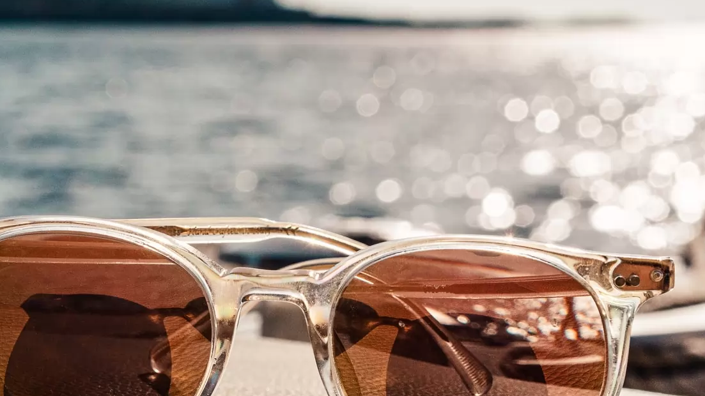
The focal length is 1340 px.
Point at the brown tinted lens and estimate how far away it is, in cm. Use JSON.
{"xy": [471, 357], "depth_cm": 24.0}
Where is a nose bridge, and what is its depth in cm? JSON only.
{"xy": [275, 285], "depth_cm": 25.0}
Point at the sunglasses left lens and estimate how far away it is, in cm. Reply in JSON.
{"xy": [78, 339], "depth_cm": 24.2}
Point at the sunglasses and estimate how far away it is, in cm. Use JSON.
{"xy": [365, 308], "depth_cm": 24.8}
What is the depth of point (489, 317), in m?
0.24
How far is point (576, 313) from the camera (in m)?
0.24
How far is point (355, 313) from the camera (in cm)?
24.9
